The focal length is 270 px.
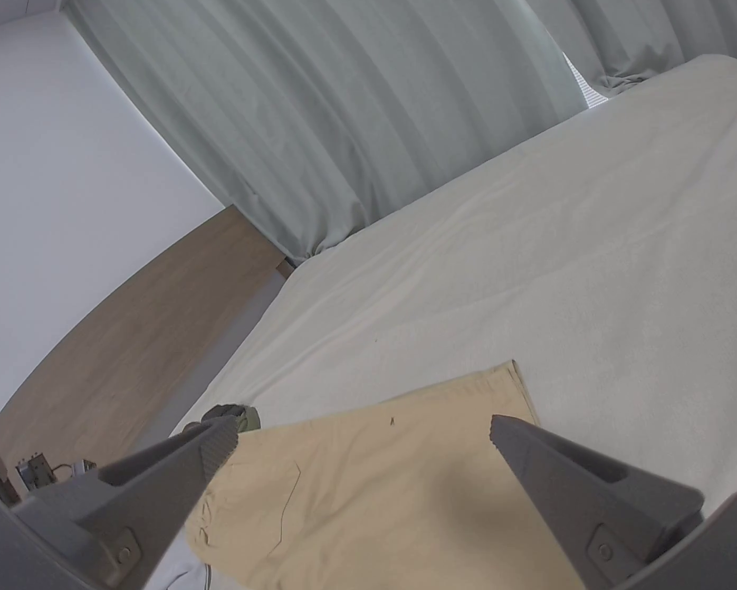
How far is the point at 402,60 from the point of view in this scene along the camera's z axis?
2.291ft

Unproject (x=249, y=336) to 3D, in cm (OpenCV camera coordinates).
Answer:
(-44.1, 15.7, 96.4)

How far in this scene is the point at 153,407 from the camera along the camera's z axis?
28.77 inches

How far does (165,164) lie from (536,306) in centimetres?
156.6

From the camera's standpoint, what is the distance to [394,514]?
0.202m

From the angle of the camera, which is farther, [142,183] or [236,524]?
[142,183]

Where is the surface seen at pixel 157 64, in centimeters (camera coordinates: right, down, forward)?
(-99.1, -107.4, 81.1)

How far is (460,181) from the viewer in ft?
2.723

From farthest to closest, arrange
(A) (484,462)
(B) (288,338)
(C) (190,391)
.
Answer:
(C) (190,391), (B) (288,338), (A) (484,462)

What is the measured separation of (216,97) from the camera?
91.5cm

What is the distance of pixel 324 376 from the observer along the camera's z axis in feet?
1.560

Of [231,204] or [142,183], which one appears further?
[231,204]

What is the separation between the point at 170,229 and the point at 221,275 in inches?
12.54

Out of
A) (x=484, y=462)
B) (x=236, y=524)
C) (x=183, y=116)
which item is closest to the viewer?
(x=484, y=462)

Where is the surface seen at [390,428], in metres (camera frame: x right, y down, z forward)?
(0.025, 0.150, 0.292)

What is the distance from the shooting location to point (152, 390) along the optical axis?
2.462 feet

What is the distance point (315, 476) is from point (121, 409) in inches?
33.05

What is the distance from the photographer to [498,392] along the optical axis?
245 mm

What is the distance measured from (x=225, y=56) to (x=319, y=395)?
127.9cm

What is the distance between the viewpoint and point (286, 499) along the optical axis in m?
0.261

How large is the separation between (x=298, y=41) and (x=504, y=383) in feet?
3.734

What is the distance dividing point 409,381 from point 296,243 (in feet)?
3.730
